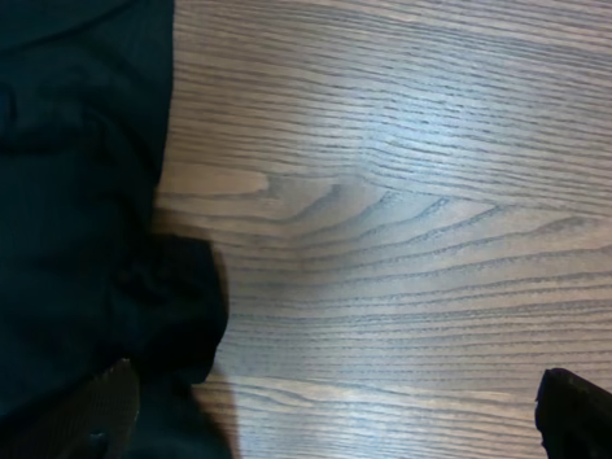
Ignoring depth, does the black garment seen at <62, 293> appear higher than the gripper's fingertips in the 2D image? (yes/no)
Yes.
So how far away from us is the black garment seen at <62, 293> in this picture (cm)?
20.7
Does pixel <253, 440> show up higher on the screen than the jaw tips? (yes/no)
No.
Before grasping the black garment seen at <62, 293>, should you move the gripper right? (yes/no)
No.
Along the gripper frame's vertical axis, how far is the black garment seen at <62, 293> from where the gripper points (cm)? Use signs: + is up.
-4.5
